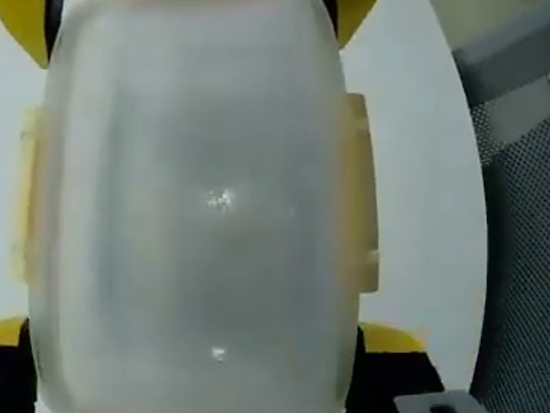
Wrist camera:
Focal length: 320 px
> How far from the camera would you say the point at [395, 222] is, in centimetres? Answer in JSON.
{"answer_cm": 17.7}
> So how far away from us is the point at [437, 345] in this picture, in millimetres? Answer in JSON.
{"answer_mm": 174}
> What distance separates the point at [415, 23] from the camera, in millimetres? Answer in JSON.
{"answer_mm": 198}
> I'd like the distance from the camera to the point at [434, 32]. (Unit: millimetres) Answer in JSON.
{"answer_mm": 200}
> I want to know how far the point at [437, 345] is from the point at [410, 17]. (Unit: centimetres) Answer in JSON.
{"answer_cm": 22.7}
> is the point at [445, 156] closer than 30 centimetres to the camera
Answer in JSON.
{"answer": true}
